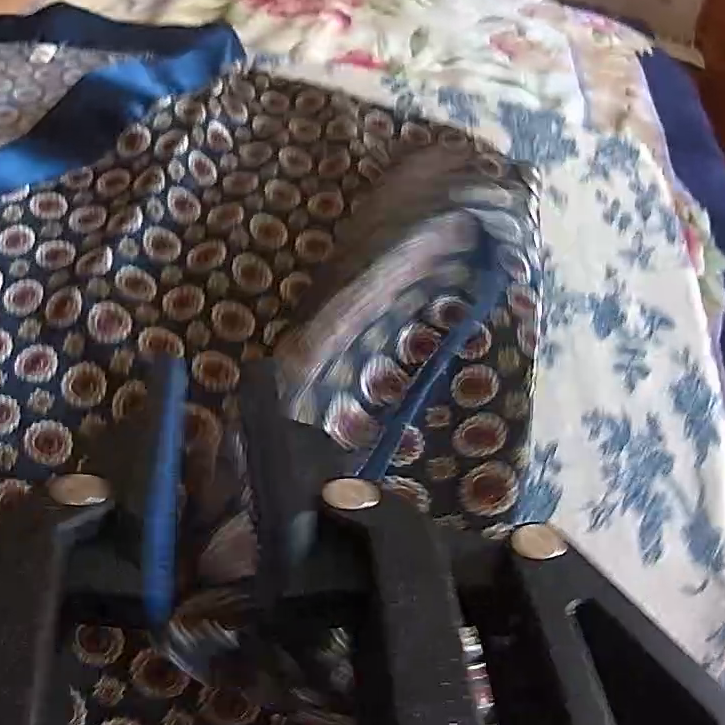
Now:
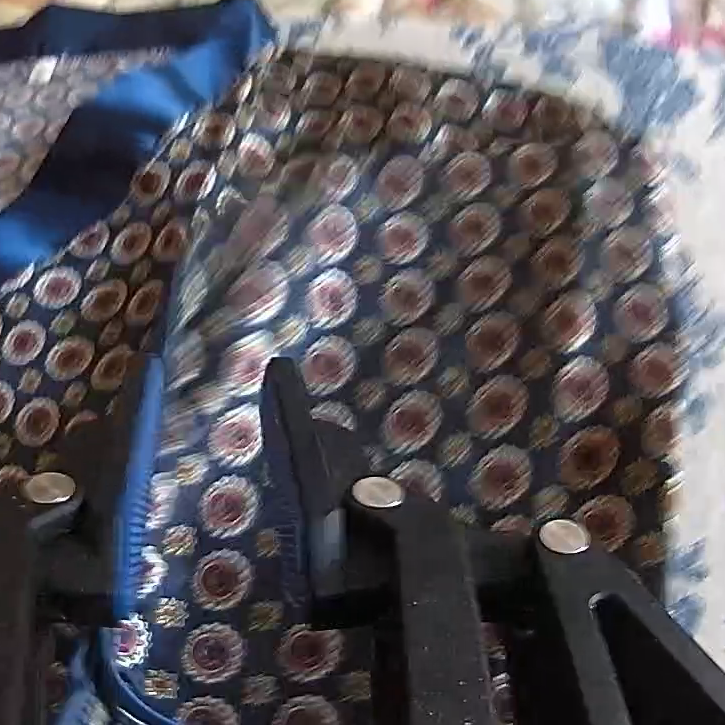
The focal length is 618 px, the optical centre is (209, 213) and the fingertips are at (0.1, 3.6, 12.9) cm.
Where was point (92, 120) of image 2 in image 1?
[94, 86]
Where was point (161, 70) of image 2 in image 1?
[150, 64]
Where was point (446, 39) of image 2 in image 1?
[377, 83]
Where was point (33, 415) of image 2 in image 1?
[20, 292]
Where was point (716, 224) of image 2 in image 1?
[576, 234]
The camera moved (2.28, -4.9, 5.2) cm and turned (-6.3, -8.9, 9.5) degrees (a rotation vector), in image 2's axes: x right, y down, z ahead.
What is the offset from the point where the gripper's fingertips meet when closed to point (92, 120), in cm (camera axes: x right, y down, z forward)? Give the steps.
In image 1: (94, 86)
Lens distortion: small
Corrected for the turn = (94, 86) rotated by (6.3, 8.9, -9.5) degrees = (164, 30)
Disparity in y = 30 - 120 = -90 px
Pixels from centre = 30 - 213 = -183 px
Depth = (focal length · move down - pixels from centre · move ahead) / disparity = (618 · (-4.9) - (-183) · 5.2) / (-90) = (-3028.2 - (-951.6)) / (-90) = -2076.6 / (-90) = 23.1 cm
Right of the camera = (x - centre x) · depth / focal length = (92 - 209) · 23.1 / 618 = -4.4 cm
Down from the camera = (y - centre y) · depth / focal length = (120 - 213) · 23.1 / 618 = -3.5 cm
From the fingertips = (right, down, depth) - fingertips = (-4.4, -3.5, 23.1) - (0.1, 3.6, 12.9) = (-4.5, -7.1, 10.2) cm
Between the fingers? no
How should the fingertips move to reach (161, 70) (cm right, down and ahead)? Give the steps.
In image 1: (150, 64)
Lens distortion: small
Corrected for the turn = (150, 64) rotated by (6.3, 8.9, -9.5) degrees = (215, -5)
Disparity in y = -5 - 70 = -75 px
Pixels from centre = -5 - 213 = -218 px
Depth = (focal length · move down - pixels from centre · move ahead) / disparity = (618 · (-4.9) - (-218) · 5.2) / (-75) = (-3028.2 - (-1133.6)) / (-75) = -1894.6 / (-75) = 25.3 cm
Right of the camera = (x - centre x) · depth / focal length = (161 - 209) · 25.3 / 618 = -2.0 cm
Down from the camera = (y - centre y) · depth / focal length = (70 - 213) · 25.3 / 618 = -5.9 cm
From the fingertips = (right, down, depth) - fingertips = (-2.0, -5.9, 25.3) - (0.1, 3.6, 12.9) = (-2.1, -9.5, 12.4) cm
Between the fingers? no
